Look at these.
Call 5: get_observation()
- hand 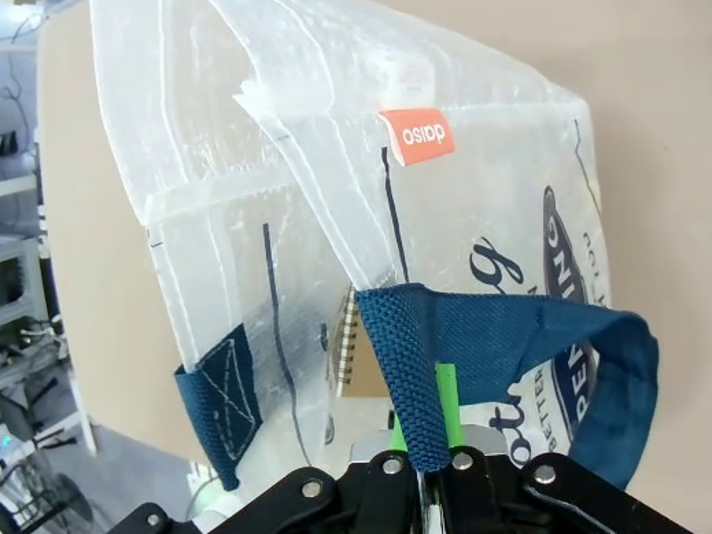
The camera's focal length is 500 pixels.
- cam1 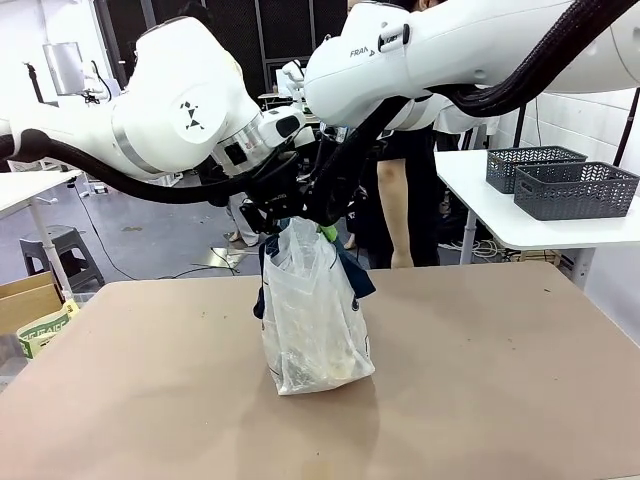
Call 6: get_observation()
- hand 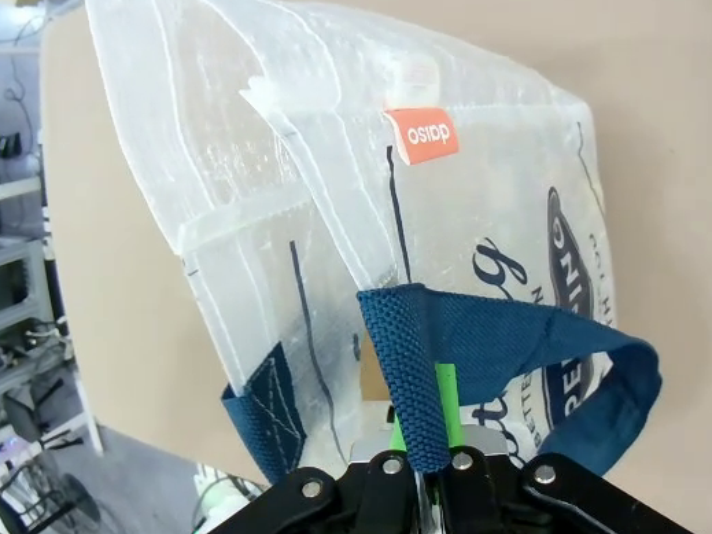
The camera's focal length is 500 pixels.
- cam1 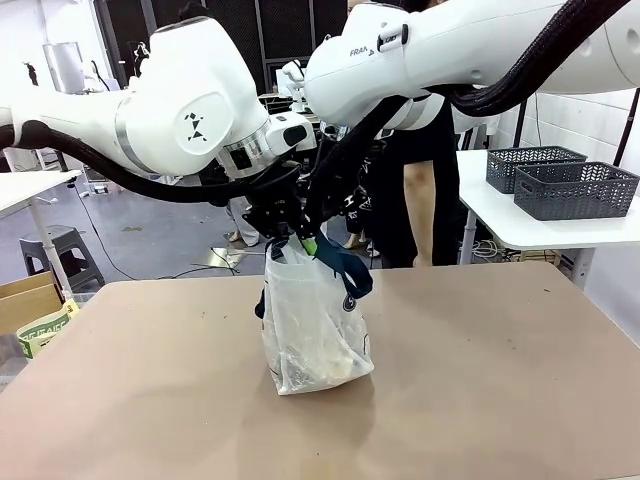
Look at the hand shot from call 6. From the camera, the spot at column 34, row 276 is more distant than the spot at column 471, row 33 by 1560 millimetres.
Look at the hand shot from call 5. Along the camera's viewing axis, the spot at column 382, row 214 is 112 millimetres out.
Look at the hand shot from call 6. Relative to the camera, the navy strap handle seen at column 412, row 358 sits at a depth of 104 millimetres.
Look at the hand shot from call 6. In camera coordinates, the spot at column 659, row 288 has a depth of 332 millimetres.
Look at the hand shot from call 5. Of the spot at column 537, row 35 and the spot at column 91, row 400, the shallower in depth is the spot at column 537, row 35.
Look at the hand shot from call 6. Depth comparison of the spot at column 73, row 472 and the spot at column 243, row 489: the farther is the spot at column 73, row 472.
